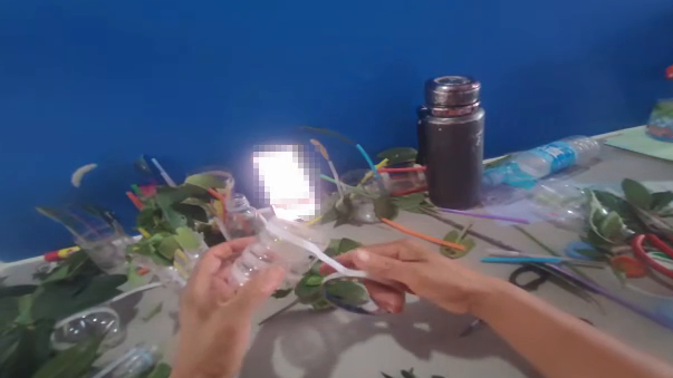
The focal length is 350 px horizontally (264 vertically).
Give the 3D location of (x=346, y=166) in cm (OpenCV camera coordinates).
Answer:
(1.6, -4.9, 55.8)

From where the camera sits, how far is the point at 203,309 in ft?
0.95

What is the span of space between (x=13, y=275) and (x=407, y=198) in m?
0.64

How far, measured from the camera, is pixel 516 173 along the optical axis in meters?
0.60

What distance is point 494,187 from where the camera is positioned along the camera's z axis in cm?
59.2

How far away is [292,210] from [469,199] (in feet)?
0.92

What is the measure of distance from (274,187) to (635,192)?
20.53 inches

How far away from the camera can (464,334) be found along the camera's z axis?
0.39 meters

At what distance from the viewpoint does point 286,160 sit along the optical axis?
0.55 meters

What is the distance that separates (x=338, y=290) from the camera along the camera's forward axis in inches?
17.35

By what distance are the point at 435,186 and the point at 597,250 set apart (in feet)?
0.75

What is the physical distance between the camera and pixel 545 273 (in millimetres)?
433

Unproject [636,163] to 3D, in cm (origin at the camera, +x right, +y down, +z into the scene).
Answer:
(52.0, -5.9, 60.0)

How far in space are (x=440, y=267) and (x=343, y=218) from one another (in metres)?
0.29

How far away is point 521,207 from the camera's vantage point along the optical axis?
21.62 inches

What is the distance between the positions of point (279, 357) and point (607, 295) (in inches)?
14.19

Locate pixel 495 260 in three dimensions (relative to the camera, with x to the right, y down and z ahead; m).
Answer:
(0.203, 0.119, 0.464)

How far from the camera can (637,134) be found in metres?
0.69
